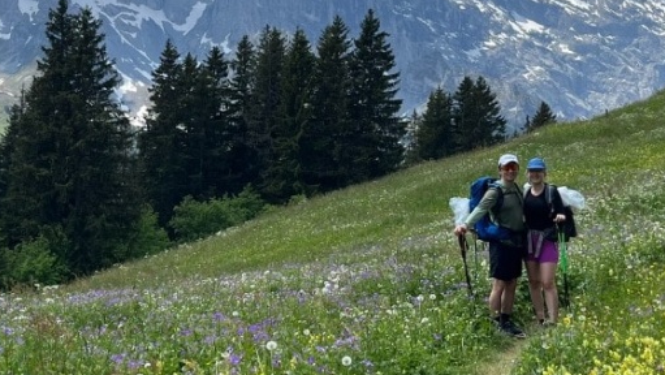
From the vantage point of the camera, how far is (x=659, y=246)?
12171mm

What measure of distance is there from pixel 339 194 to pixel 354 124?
15925mm

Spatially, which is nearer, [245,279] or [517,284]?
[517,284]

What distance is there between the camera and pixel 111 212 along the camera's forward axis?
149 feet

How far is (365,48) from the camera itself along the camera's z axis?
6155cm

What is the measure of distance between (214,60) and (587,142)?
37.7 metres

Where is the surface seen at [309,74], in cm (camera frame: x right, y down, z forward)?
(-194, -922, 5793)

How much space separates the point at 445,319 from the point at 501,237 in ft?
4.87

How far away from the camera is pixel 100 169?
148 ft

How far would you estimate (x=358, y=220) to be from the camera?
31.0m

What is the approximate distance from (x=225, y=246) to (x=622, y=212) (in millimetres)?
18603

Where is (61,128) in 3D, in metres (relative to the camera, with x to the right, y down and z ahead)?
(-17.03, -3.72, 44.12)

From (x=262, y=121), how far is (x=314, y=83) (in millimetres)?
7105

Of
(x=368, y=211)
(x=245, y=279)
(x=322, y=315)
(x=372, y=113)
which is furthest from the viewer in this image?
(x=372, y=113)

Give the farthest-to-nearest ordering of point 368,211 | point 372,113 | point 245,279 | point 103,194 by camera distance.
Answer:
1. point 372,113
2. point 103,194
3. point 368,211
4. point 245,279

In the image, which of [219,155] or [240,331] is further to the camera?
[219,155]

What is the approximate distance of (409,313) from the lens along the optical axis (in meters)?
9.57

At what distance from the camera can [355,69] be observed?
201ft

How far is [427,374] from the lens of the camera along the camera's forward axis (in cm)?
760

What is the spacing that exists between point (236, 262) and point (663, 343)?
21021mm

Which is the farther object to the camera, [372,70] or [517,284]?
[372,70]

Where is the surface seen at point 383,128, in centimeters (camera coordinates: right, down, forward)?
(437, -517, 6196)

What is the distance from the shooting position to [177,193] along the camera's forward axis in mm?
62243
